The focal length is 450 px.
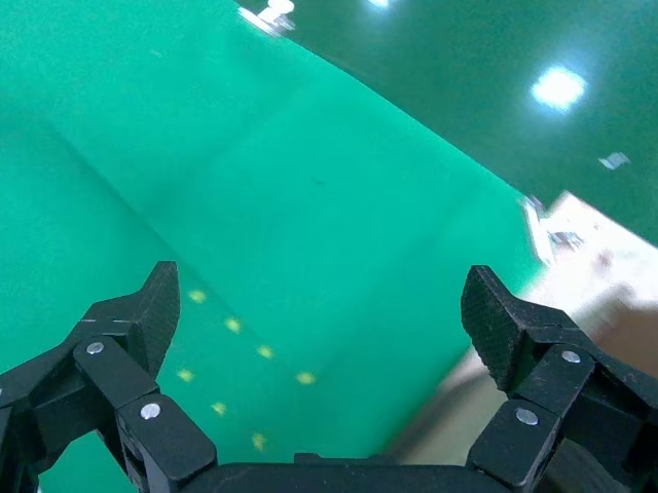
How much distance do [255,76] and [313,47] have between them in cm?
8.8

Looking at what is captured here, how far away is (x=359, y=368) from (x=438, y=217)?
190mm

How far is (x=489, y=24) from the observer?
59.7 centimetres

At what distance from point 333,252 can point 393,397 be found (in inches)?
6.63

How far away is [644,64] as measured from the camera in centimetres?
55.7

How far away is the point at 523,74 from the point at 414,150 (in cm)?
16.8

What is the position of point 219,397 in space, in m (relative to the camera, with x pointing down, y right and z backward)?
(0.162, -0.118, -0.470)

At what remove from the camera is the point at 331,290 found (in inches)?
19.65

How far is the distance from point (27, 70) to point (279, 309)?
0.568 metres

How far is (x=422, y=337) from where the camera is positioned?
47.4 centimetres

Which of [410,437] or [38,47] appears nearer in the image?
[410,437]

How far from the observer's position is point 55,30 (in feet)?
2.266

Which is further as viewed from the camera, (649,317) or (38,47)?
(38,47)

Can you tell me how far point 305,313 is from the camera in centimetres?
49.3

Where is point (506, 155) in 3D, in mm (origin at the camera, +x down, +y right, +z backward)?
(-105, 203, -534)

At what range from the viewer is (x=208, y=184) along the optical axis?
0.559 m

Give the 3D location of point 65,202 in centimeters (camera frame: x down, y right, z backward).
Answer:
(-5.9, -35.5, -57.6)

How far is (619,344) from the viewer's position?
45.4cm

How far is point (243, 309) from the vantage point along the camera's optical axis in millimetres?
501

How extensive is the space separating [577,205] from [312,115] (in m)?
0.325
